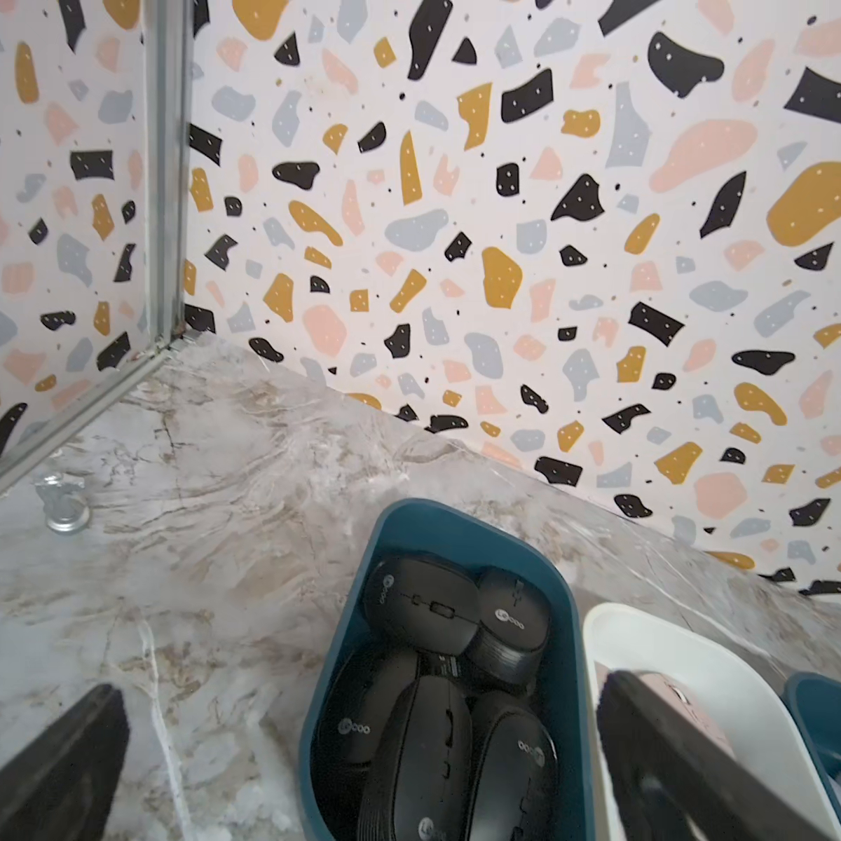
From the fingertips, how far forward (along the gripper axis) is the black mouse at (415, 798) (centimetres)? 7.3 cm
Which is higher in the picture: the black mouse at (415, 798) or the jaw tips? the jaw tips
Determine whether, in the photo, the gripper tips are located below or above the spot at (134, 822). above
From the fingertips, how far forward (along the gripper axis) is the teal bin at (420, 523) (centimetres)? 26.3 cm
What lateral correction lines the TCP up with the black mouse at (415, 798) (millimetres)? 31 mm right
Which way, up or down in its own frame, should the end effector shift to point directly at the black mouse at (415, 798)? down
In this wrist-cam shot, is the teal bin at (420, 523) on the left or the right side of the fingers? right
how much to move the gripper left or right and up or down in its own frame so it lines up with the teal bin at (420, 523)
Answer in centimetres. 5.6 cm right; 15.3 cm down
